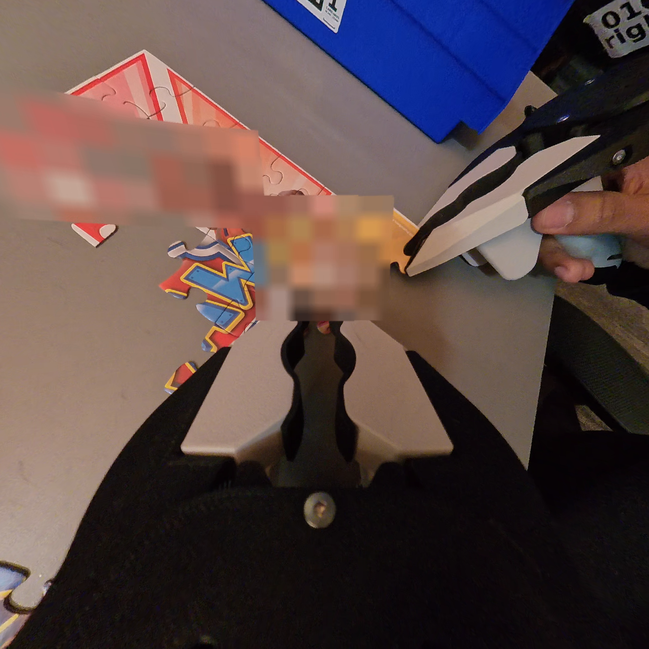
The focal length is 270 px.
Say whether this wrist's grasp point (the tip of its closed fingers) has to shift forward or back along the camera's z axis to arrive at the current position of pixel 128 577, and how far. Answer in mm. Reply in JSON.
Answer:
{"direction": "back", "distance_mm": 110}

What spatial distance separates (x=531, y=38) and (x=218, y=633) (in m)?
0.27

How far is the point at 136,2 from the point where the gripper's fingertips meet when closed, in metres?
0.22

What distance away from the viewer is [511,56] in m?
0.17

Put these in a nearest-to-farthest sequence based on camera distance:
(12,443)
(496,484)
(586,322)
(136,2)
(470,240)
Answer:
(496,484) → (12,443) → (470,240) → (136,2) → (586,322)

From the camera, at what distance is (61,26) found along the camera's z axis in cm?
15.2

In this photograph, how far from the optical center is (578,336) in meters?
0.31

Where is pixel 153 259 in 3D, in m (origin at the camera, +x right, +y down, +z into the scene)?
(-0.087, -0.033, 0.138)

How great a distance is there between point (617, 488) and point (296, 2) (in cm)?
42.4

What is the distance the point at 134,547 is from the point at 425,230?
18.7 centimetres

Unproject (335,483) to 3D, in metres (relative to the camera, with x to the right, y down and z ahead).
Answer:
(0.006, 0.081, 0.139)

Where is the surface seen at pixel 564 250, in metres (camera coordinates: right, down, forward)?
(0.165, -0.051, 0.187)

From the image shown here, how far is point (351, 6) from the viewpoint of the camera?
18.5cm

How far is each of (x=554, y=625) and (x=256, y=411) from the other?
0.212ft

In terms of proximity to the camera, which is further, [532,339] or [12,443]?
[532,339]

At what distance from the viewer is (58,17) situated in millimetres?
153

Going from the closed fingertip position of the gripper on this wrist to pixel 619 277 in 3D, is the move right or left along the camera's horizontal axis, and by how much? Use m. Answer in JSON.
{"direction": "right", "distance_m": 0.213}

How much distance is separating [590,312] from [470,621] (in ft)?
6.08

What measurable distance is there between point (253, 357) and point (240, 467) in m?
0.04

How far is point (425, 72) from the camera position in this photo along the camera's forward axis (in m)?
0.20

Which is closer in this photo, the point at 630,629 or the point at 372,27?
the point at 630,629

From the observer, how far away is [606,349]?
0.32 m

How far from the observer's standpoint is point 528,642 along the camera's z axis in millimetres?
37

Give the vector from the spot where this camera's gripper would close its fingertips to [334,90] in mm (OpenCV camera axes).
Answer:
(8, -166, 58)

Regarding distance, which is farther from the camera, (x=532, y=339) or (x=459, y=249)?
(x=532, y=339)

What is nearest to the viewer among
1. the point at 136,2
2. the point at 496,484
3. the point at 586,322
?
the point at 496,484

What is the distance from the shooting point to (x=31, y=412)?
10.9 cm
